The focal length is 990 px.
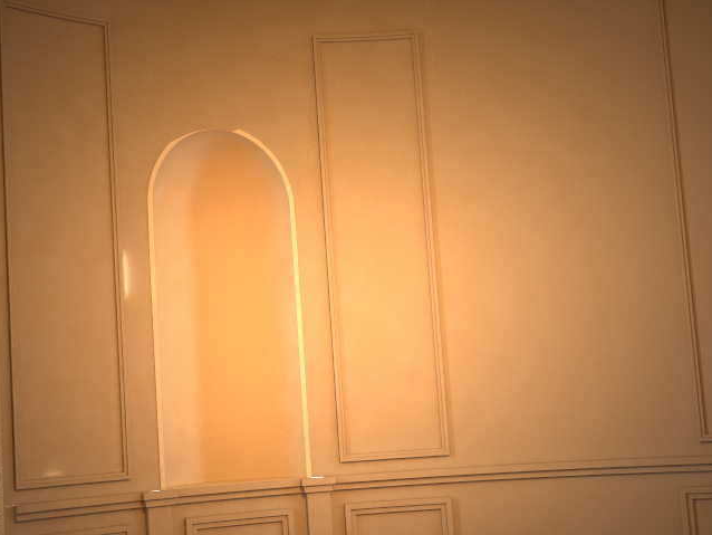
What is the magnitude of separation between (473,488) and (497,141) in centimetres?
226

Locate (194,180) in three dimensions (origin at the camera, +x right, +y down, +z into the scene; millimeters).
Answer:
(-1086, -583, 6676)

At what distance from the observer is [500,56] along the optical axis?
6.65m

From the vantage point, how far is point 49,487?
5468mm

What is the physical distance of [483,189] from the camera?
258 inches

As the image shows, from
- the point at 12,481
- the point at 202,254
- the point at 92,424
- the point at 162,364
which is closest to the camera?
the point at 12,481

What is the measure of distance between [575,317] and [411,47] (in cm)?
210

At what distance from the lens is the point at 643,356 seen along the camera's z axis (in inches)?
242

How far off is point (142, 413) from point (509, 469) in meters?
2.32

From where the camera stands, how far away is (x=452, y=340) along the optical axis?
643 cm

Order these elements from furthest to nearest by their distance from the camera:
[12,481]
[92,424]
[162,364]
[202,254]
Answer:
1. [202,254]
2. [162,364]
3. [92,424]
4. [12,481]

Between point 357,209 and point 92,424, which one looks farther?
point 357,209

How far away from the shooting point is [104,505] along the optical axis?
18.5 feet

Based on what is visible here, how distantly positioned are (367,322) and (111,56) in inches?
90.8

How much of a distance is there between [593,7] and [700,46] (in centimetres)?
74

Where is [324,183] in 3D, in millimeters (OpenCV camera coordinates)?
(-209, -544, 6513)

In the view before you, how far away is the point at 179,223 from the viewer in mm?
6619

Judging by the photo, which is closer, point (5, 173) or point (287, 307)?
point (5, 173)

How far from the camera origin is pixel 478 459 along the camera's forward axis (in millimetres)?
6299

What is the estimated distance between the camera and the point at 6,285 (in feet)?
18.0

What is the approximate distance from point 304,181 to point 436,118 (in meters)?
0.98

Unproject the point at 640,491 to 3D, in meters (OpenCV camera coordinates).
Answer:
(1.74, 1.38, 6.05)

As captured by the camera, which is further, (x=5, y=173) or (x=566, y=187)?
(x=566, y=187)
